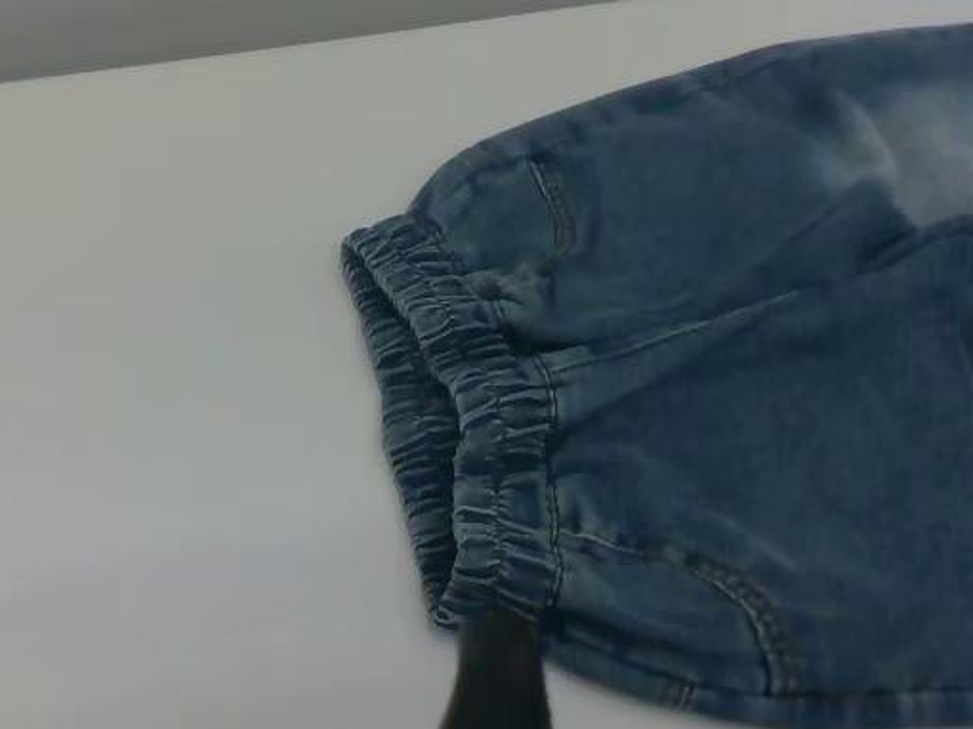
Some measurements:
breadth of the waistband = 77 millimeters
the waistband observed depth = 508 millimeters
